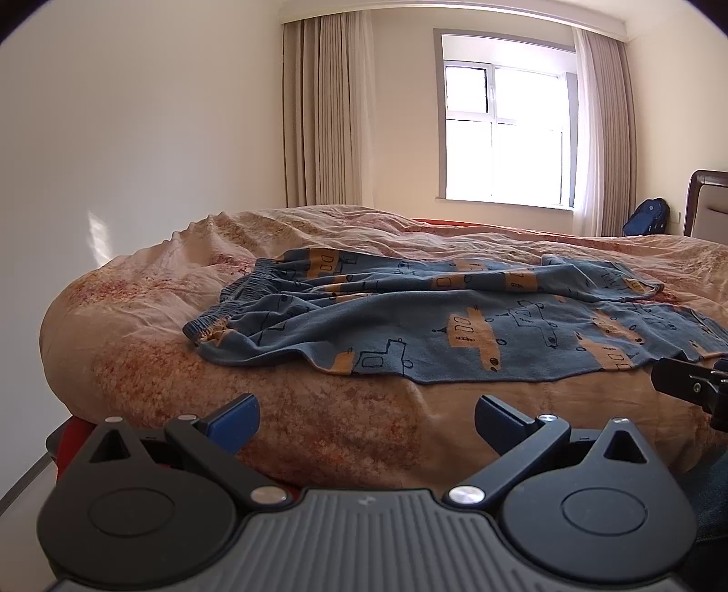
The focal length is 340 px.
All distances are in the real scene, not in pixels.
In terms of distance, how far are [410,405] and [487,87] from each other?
12.499ft

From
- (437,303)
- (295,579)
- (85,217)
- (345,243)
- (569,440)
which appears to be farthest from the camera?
(85,217)

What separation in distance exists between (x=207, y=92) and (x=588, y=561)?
226.6 cm

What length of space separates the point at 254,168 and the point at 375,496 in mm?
2608

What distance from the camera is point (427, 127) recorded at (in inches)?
100.20

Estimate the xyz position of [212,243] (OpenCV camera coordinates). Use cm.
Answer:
(-27.5, -12.8, 54.5)

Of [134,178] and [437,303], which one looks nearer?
[437,303]

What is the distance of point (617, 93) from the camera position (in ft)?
6.128

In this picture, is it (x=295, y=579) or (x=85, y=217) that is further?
(x=85, y=217)

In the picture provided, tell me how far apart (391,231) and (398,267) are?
286mm

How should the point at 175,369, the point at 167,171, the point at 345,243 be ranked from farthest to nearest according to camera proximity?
the point at 167,171, the point at 345,243, the point at 175,369

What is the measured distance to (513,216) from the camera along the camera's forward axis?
2.708 meters

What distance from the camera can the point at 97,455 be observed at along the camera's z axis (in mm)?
62

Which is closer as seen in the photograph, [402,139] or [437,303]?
[437,303]

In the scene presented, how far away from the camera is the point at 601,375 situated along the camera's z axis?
0.221m

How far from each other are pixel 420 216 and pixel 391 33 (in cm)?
179.0

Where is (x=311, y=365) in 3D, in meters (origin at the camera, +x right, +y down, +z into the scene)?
(-0.041, 0.037, 0.246)

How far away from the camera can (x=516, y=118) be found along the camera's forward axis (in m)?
2.895

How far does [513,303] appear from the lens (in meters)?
0.345

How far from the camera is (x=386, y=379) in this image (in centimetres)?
23.9

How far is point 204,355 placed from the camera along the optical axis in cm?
25.5

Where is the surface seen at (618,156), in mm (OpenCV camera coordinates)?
(2197, -1391, 2096)

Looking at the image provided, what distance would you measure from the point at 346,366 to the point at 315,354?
0.025 m
